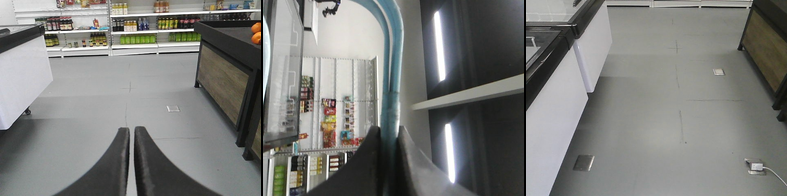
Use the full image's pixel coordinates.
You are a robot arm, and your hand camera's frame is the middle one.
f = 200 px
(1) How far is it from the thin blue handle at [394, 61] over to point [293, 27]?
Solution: roughly 144.2 centimeters
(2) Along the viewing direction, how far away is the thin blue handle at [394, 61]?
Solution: 11.5 centimeters from the camera.
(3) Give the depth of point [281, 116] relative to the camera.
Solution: 107.0 centimeters or so.
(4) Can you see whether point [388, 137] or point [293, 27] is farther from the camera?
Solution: Point [293, 27] is the more distant one.
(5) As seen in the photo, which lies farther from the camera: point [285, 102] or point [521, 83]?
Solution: Point [521, 83], by depth.
